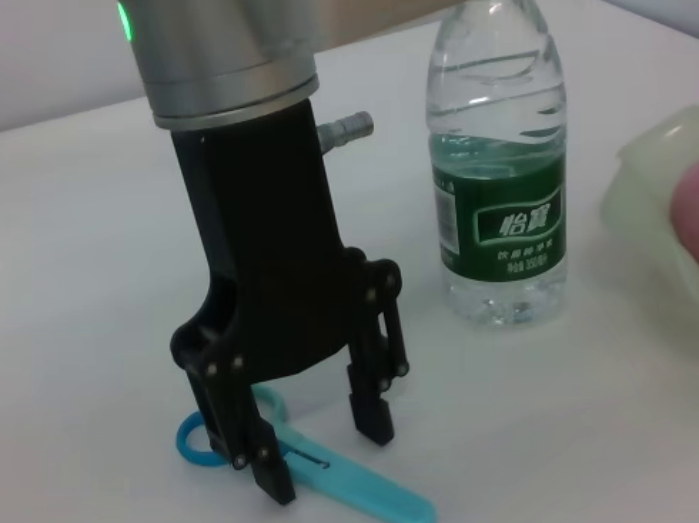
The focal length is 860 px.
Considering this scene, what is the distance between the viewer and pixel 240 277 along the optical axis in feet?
0.92

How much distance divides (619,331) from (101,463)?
0.787 feet

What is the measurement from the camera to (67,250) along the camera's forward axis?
1.803ft

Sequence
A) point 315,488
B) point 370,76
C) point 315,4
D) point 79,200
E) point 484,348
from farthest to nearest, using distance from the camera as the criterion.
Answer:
1. point 370,76
2. point 79,200
3. point 484,348
4. point 315,488
5. point 315,4

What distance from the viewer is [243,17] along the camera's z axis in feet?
0.82

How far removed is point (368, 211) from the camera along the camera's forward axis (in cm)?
53.5

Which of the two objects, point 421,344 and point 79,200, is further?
point 79,200

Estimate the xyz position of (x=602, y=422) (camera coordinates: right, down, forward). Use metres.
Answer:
(0.102, 0.065, 0.353)

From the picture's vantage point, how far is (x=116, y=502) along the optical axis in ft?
1.15

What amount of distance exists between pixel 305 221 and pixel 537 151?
0.13 metres

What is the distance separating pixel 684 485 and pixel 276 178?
0.613 ft

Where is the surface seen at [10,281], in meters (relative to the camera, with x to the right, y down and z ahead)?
(-0.208, 0.012, 0.525)

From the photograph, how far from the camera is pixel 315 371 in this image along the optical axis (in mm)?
407

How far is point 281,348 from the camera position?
29.6 centimetres

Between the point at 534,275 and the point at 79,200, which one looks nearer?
the point at 534,275

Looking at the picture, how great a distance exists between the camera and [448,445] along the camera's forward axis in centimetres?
35.4

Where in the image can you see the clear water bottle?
[494, 175]

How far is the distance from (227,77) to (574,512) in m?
0.20
